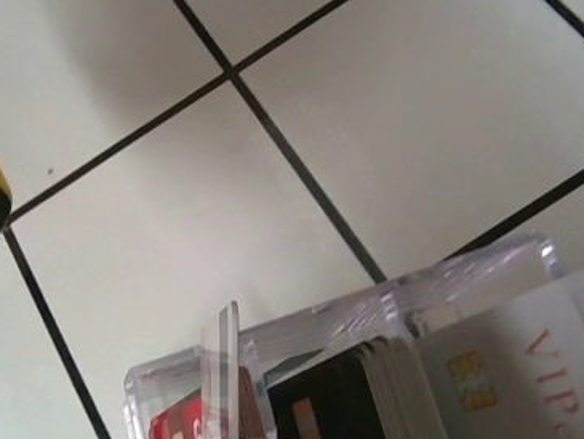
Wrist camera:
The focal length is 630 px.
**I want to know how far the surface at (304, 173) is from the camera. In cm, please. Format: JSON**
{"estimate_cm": 21.5}

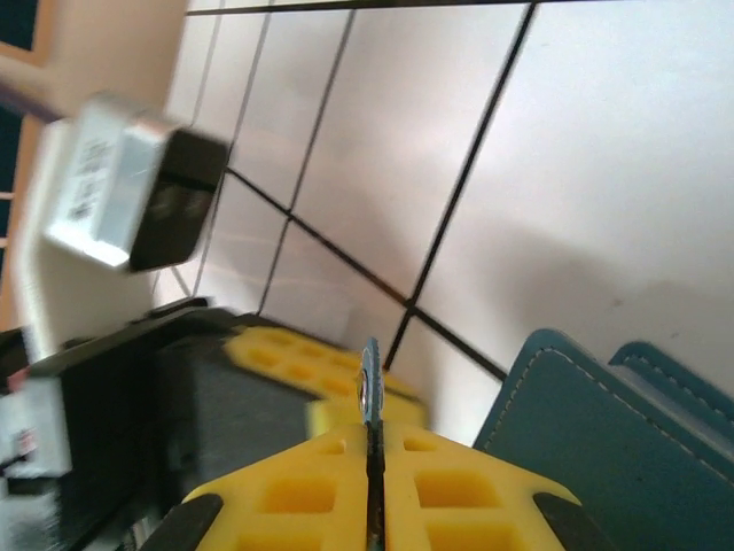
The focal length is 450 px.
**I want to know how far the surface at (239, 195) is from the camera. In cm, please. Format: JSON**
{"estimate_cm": 28.1}

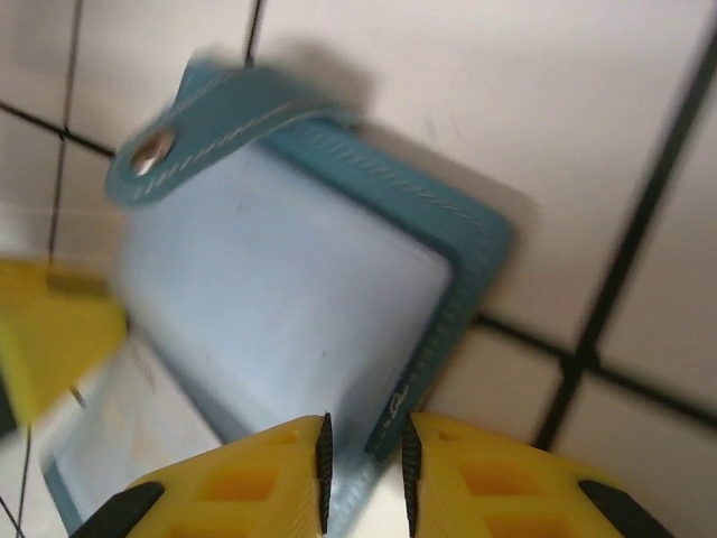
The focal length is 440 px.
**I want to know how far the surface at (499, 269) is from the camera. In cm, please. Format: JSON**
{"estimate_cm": 8.2}

